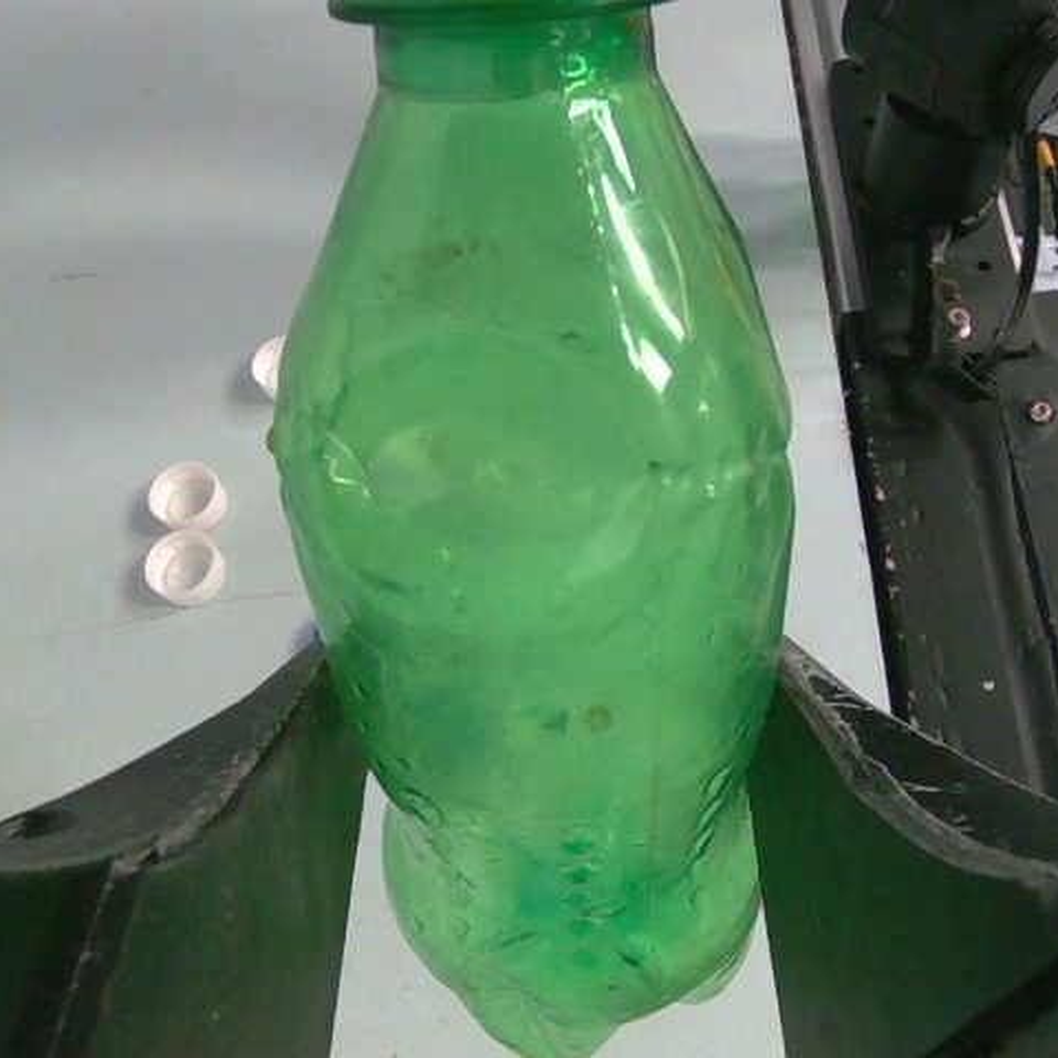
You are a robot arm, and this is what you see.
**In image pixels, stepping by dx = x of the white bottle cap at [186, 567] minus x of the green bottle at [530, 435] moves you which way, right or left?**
left

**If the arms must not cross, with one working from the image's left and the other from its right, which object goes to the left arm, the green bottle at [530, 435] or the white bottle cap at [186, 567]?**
the white bottle cap

